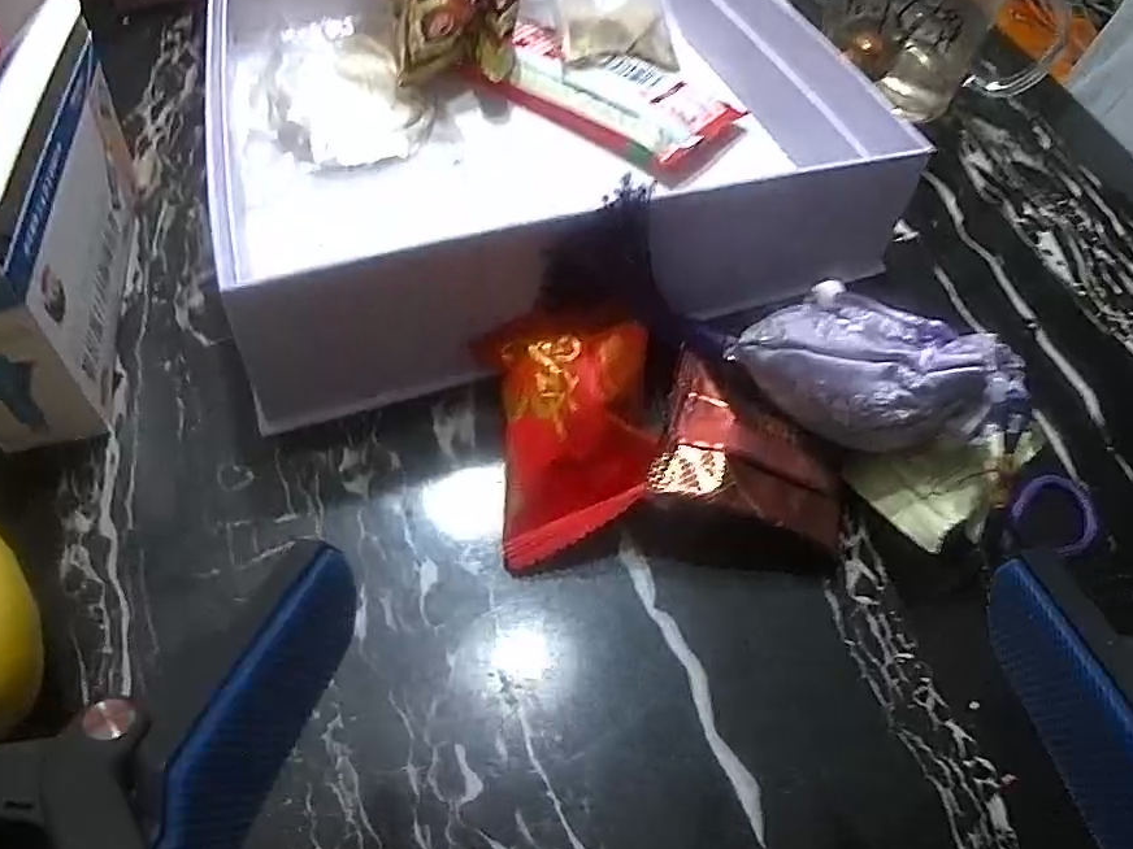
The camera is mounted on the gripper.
[request] If the arm was aimed at the foil packet located at (747, 470) but stopped at the red packet located at (568, 431), on which side of its target did it miss, left or right?
[reply] Left
[request] From the camera's view, which side of the foil packet located at (747, 470) should I push, left or right, to slide it away from the red packet located at (568, 431)?
[reply] Left
[request] Suppose the carton located at (20, 249) gets bumped rightward in the photo. Does that move it toward the centre?
[reply] Yes
